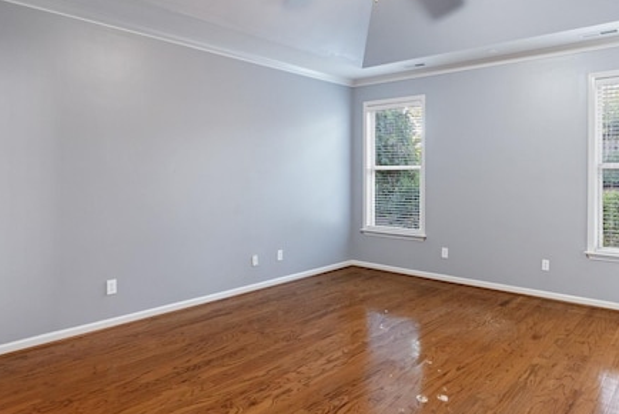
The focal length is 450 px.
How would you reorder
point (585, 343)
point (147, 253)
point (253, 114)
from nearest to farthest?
point (585, 343) < point (147, 253) < point (253, 114)

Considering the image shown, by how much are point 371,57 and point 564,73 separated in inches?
79.6

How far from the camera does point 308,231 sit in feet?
18.7

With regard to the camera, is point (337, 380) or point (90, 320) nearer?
point (337, 380)

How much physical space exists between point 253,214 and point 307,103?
5.35ft

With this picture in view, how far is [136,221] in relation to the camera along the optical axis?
4.03 metres

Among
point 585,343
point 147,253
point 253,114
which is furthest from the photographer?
point 253,114

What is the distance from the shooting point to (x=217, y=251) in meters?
4.69

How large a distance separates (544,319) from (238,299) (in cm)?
293

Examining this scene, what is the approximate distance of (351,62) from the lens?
519 cm

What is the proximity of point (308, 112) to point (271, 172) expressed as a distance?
3.29 feet

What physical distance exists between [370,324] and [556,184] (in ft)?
8.03

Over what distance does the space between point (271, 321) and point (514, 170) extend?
3.05 m

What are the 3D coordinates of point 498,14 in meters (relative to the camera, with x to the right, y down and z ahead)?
(1.77, -1.80, 4.08)

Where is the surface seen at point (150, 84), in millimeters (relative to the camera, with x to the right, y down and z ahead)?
(-1459, -1124, 4050)

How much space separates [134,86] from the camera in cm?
394

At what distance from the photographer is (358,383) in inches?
113

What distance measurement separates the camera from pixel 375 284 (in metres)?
5.35

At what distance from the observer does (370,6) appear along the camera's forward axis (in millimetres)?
4530

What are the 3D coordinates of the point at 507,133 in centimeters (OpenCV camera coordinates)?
(218, -82, 488)

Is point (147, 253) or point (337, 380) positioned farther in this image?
point (147, 253)

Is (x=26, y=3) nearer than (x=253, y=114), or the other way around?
(x=26, y=3)

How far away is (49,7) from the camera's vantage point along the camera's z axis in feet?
11.1
